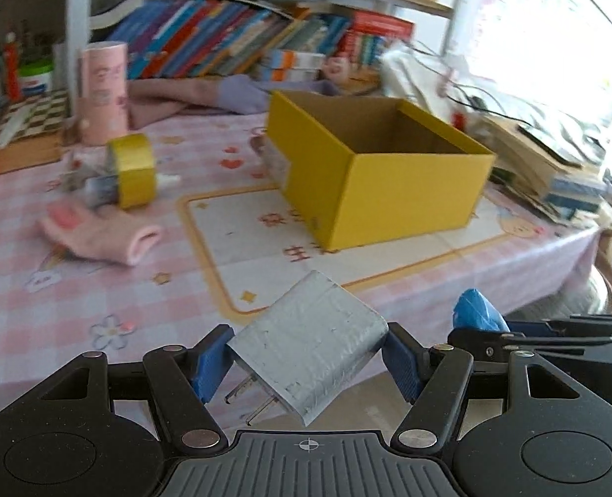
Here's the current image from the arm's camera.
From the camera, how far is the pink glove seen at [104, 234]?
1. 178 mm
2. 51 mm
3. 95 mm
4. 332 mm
4. 332 mm

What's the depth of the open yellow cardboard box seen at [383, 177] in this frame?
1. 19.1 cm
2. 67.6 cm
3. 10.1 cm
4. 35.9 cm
4. 35.9 cm

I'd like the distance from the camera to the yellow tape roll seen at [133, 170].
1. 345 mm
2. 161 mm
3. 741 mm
1. 345 mm

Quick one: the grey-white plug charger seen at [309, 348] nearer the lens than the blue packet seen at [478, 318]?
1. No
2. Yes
2. Yes

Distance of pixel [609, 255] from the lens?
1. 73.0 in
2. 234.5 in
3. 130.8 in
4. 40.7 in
4. 40.7 in

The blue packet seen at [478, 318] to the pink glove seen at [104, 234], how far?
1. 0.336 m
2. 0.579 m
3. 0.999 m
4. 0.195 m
1. 0.336 m

